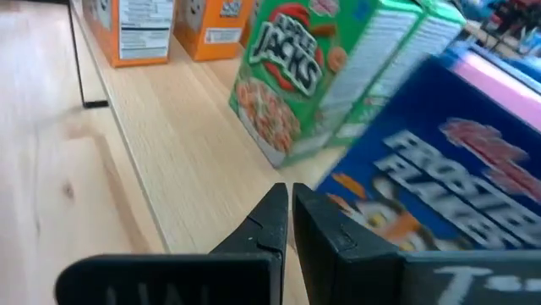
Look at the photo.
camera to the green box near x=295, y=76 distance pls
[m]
0.158 metres
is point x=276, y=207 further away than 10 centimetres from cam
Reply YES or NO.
NO
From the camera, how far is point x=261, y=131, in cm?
19.6 centimetres
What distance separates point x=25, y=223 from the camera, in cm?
24.5 centimetres
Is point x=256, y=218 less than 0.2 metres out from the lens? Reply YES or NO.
YES
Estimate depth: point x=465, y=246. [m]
0.088 metres
